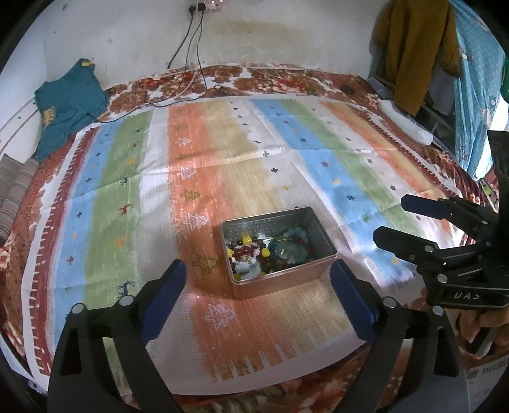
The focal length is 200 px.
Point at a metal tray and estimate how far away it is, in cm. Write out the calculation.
Pixel: (266, 227)
Edge pixels: (271, 213), (288, 287)
Apparent size = sqrt((288 - 271)^2 + (287 - 213)^2) = 76 px
Real size ≈ 10.9 cm
Depth = focal length * real size / apparent size = 200 * 10.9 / 76 = 28.7 cm
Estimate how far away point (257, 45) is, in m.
0.792
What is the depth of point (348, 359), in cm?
18.0
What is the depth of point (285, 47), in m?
0.832
